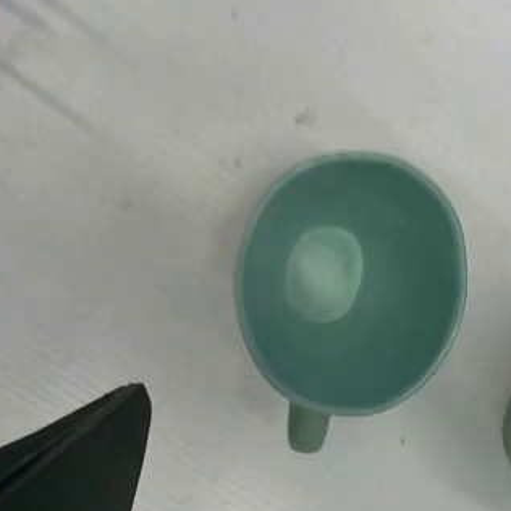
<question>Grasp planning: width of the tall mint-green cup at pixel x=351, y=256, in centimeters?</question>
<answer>about 8.7 centimeters</answer>
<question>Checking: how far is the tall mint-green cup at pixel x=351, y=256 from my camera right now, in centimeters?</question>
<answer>about 27.9 centimeters</answer>
